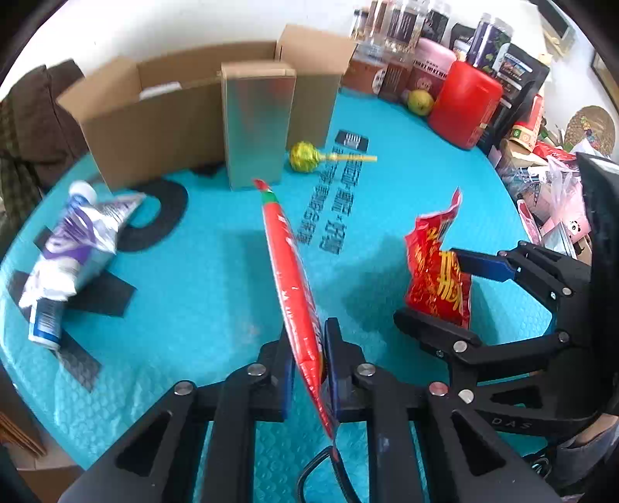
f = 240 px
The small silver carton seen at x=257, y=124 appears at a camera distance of 137 mm.
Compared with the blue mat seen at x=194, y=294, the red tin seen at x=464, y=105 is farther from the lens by 118 mm.
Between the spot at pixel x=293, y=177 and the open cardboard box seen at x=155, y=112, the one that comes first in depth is the open cardboard box seen at x=155, y=112.
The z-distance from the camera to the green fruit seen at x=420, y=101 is 327 mm.
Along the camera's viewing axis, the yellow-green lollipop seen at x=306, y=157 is 191 mm out.
